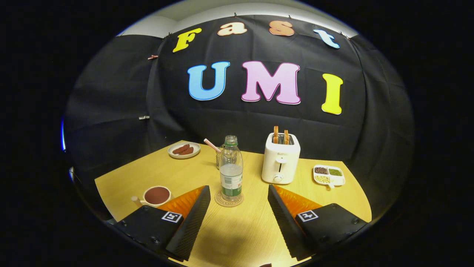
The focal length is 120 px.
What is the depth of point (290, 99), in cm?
60.1
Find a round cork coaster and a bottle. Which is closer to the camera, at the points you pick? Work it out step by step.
Round cork coaster: at (219, 199), depth ~ 29.7 cm
Bottle: at (231, 161), depth ~ 25.3 cm
Comparison: 25.3 < 29.7
Answer: bottle
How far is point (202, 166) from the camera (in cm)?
52.7
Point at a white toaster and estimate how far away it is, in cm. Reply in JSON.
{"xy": [282, 154], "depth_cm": 35.6}
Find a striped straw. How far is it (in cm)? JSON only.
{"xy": [206, 141], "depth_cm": 43.4}
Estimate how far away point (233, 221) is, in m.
0.221
